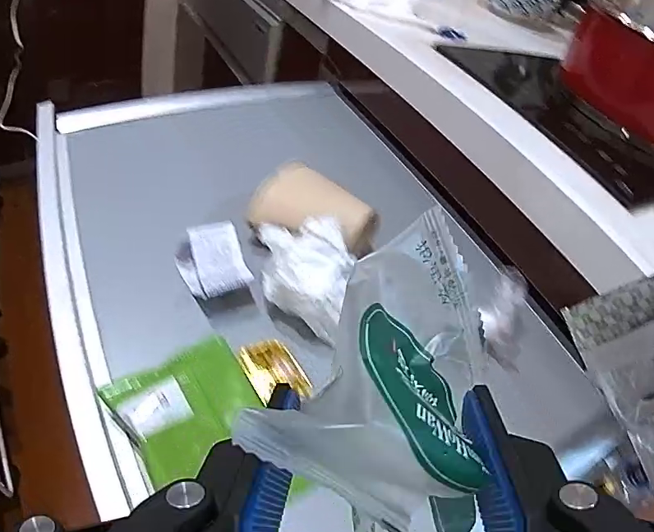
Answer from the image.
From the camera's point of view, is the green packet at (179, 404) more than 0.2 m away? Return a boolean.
true

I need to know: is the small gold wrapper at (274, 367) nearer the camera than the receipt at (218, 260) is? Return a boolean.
true

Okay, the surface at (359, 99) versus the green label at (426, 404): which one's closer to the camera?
green label at (426, 404)

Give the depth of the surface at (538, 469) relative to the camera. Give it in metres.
0.080

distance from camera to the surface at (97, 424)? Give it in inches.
10.5

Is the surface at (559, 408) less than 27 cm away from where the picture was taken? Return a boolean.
false

